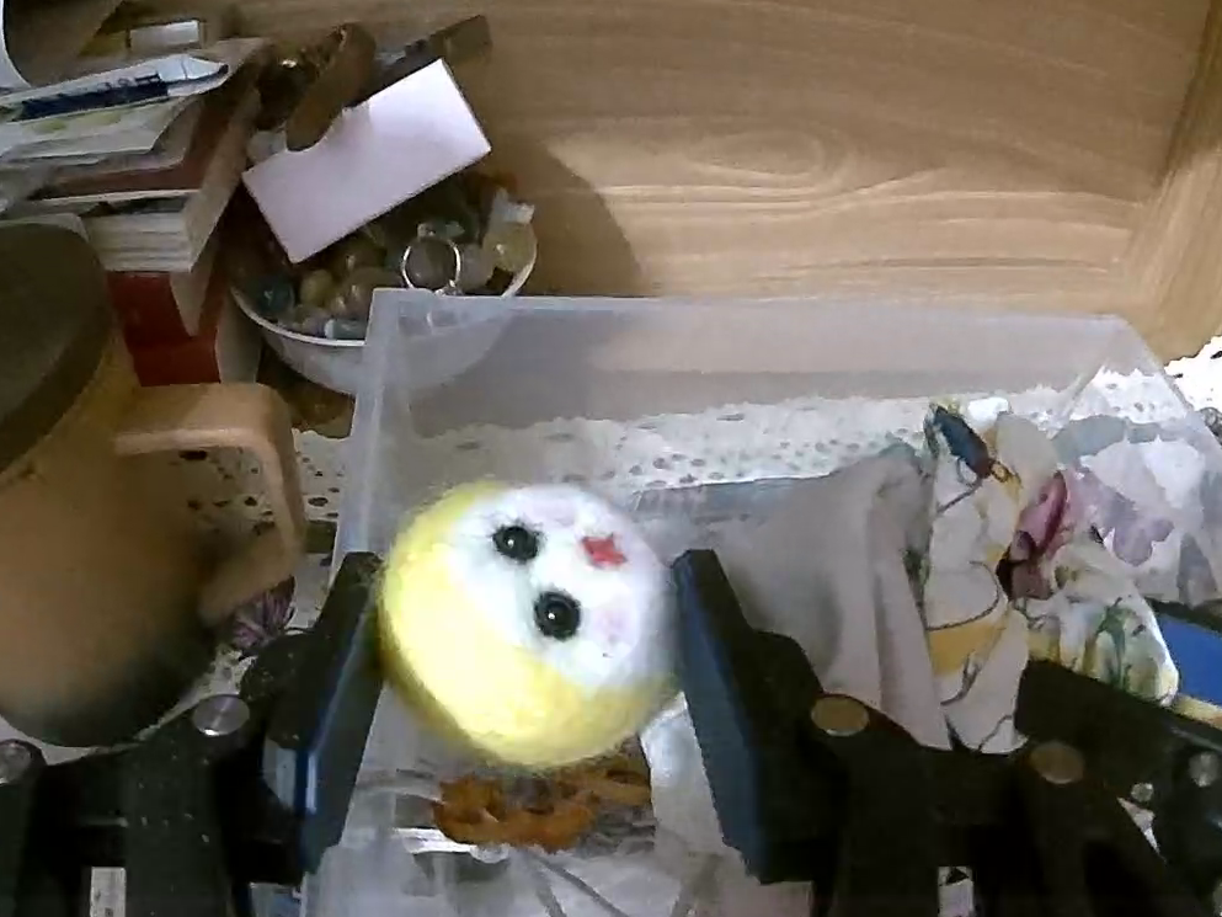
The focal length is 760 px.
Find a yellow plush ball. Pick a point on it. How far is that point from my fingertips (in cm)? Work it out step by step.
Where the fingertips would meet: at (532, 580), depth ≈ 13.1 cm
Yellow plush ball: at (523, 606), depth ≈ 9.7 cm
Forward = object depth - fingertip depth = 9.7 - 13.1 = -3.4 cm
Right of the fingertips ≈ -0.1 cm
Down from the fingertips ≈ -0.5 cm
Distance = √(forward² + right² + down²) = √((-3.4)² + (-0.1)² + (-0.5)²) = 3.4 cm
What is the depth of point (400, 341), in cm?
18.5
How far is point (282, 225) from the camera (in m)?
0.218
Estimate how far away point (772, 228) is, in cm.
34.0
